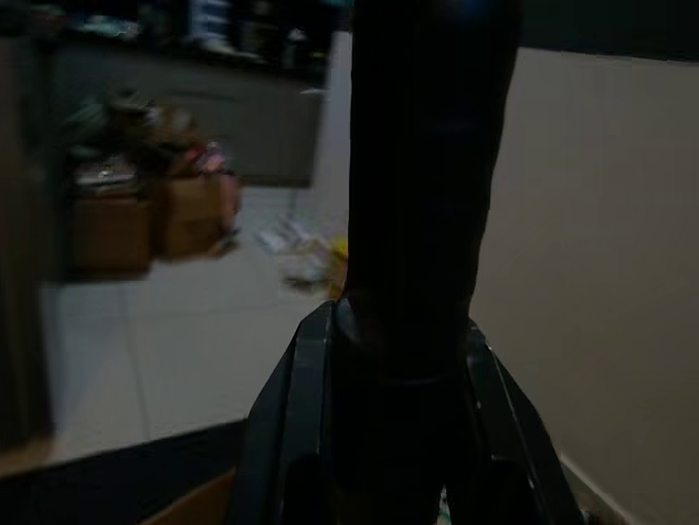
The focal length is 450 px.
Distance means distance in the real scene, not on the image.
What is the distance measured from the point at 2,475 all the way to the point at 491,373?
1.051m

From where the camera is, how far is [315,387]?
0.070 meters

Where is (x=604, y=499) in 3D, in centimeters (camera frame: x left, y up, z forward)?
(-51.5, -47.7, 89.0)

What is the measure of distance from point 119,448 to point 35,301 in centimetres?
33.0

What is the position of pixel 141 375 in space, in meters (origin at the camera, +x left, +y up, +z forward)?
(0.502, -0.272, 1.081)

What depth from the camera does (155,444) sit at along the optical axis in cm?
89.4

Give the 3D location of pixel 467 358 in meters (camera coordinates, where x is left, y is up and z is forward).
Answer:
(-0.020, -0.016, 0.076)

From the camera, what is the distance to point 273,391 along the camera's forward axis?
71 millimetres

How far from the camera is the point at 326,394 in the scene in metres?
0.070

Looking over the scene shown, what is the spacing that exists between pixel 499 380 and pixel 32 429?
1.003 metres

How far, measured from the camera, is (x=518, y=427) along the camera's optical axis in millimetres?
68

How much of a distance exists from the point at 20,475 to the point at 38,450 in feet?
0.152

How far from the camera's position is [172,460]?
34.33 inches

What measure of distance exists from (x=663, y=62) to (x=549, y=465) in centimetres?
98.0

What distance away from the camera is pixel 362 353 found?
72mm

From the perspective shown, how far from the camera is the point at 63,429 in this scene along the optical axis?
90.0cm

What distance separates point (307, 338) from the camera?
7.8 cm
